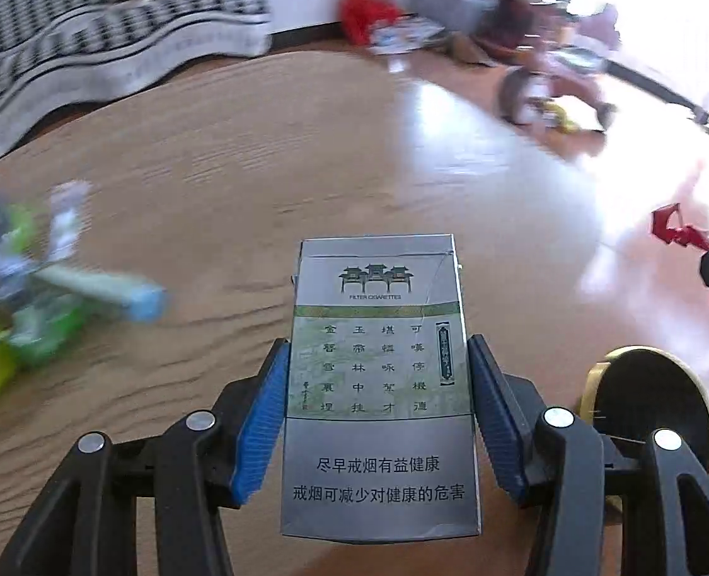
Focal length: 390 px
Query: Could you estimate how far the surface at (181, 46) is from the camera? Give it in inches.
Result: The surface at (181, 46) sits about 31.3in away.
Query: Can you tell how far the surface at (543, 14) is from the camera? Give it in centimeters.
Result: Roughly 97.0cm from the viewpoint.
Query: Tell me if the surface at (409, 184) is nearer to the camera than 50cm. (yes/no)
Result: yes
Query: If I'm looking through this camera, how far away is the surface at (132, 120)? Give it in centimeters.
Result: I'd say 36.9cm.
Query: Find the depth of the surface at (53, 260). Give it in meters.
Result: 0.217m.
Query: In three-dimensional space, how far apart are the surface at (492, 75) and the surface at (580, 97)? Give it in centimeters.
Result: 53.3cm
